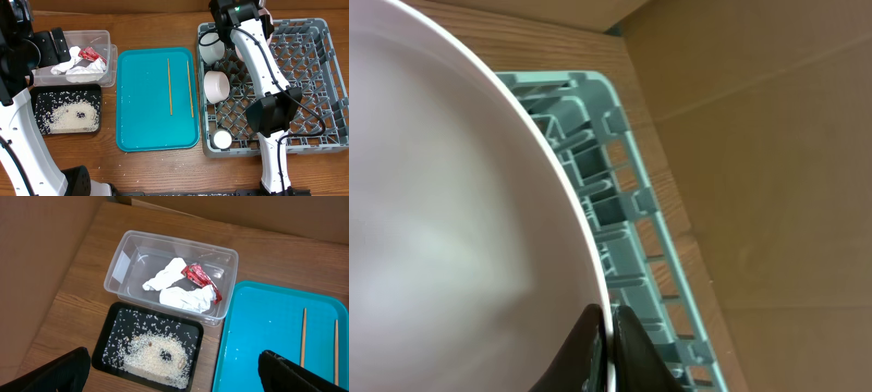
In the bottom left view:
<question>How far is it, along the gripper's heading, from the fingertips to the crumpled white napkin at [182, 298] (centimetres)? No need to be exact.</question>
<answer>Around 38 cm forward.</answer>
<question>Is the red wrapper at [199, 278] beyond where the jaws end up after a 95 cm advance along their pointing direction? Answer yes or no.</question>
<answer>No</answer>
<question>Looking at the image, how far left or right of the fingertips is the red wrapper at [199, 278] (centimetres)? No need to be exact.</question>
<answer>Approximately 7 cm to the right.</answer>
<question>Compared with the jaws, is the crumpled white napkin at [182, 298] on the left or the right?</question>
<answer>Right for the crumpled white napkin at [182, 298].</answer>
